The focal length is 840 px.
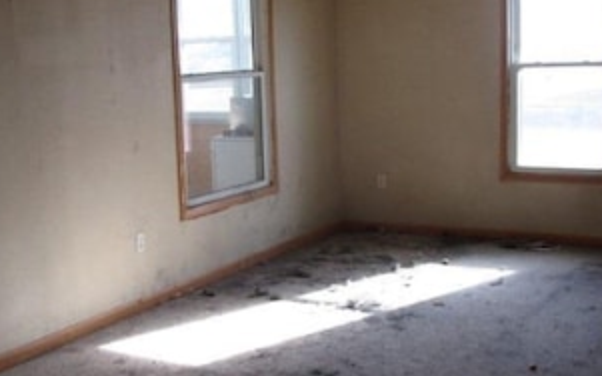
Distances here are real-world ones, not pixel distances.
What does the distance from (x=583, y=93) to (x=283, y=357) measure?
324 centimetres

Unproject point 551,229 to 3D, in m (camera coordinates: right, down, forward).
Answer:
(1.85, 0.30, 6.27)

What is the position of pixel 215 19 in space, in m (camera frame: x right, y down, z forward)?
(-0.59, -1.15, 5.64)

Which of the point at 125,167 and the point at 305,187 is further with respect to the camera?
the point at 305,187

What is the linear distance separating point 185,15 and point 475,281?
8.16 feet

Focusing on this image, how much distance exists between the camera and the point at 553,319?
4572 mm

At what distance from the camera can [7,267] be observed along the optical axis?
409 centimetres

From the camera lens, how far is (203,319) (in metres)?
4.74

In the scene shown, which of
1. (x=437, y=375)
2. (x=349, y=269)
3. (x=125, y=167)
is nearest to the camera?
(x=437, y=375)

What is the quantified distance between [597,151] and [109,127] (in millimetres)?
3532

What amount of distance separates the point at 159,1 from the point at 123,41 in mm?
389

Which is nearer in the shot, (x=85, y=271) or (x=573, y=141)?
(x=85, y=271)

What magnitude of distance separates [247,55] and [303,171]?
3.49ft

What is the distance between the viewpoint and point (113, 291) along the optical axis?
186 inches

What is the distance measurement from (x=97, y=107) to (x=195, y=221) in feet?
3.67

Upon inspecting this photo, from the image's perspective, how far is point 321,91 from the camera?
6621 mm

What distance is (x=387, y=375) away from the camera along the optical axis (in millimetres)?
3881

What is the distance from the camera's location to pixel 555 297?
496cm

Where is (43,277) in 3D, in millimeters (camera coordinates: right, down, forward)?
(-1303, 445, 4286)

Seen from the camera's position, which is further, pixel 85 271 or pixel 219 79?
pixel 219 79

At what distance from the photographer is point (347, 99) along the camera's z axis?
22.5 ft

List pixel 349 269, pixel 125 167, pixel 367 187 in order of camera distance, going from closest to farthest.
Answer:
pixel 125 167, pixel 349 269, pixel 367 187

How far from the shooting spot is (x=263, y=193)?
5.96 meters
